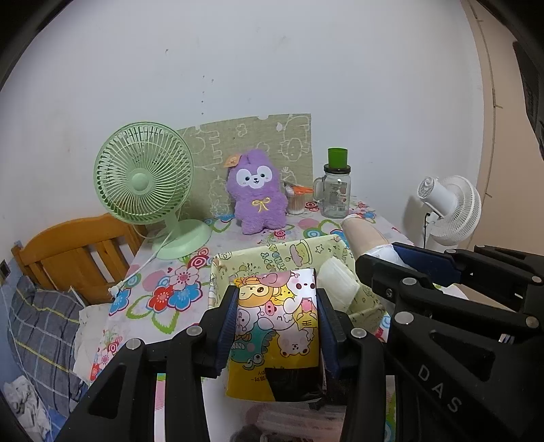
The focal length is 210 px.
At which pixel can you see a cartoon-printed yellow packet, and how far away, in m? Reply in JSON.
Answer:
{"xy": [277, 337], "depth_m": 0.093}

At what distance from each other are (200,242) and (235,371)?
0.453m

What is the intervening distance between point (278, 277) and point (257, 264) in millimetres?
199

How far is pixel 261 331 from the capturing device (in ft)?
0.310

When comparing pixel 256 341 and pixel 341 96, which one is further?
pixel 341 96

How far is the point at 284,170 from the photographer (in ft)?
1.976

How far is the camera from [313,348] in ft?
0.289

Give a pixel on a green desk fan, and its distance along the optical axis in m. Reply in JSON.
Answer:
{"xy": [146, 190], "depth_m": 0.333}

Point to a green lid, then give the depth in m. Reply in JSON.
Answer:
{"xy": [338, 158], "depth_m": 0.477}

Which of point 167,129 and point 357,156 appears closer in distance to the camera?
point 167,129

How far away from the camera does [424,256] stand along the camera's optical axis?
0.102 m

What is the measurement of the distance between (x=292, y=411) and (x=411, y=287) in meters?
0.216

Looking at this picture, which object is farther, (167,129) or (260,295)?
(167,129)

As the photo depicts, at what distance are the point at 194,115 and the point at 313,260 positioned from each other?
47.9 cm

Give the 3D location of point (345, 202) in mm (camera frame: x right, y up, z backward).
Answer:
(187, 94, -527)

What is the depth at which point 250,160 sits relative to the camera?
1.733ft

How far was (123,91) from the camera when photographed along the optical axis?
359 millimetres

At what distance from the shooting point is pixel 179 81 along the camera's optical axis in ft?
1.311

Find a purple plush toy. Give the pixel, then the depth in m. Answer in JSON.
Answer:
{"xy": [258, 194], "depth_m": 0.500}

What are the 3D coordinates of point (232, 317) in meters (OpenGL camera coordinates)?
(-0.020, -0.038, -0.093)

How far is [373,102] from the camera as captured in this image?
20.68 inches

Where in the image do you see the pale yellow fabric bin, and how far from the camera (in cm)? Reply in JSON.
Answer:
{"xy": [289, 257], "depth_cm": 31.6}
